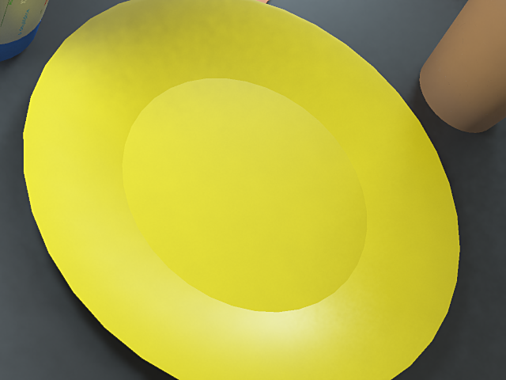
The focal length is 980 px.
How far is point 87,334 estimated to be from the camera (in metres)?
0.429

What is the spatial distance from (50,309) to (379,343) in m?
0.158

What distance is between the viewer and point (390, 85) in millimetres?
561

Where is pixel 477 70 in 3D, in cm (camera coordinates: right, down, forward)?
(12.5, -6.6, 54.6)

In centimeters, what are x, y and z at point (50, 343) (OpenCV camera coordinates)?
(-8.7, 6.6, 42.0)

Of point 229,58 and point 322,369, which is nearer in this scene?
point 322,369

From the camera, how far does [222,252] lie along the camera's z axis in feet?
1.552

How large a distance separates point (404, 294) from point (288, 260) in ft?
0.204

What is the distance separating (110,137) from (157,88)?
0.145ft

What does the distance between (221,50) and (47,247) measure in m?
0.163

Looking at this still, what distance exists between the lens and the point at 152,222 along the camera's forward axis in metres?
0.466

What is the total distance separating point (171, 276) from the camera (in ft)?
1.490

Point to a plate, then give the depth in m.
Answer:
(239,194), 0.494 m

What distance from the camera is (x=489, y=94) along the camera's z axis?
554 mm

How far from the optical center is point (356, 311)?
0.482 m

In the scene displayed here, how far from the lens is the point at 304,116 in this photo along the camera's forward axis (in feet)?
1.765

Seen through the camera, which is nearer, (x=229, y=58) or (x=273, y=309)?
(x=273, y=309)

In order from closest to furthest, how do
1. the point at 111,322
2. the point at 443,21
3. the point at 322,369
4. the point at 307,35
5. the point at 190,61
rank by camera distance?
the point at 111,322 → the point at 322,369 → the point at 190,61 → the point at 307,35 → the point at 443,21
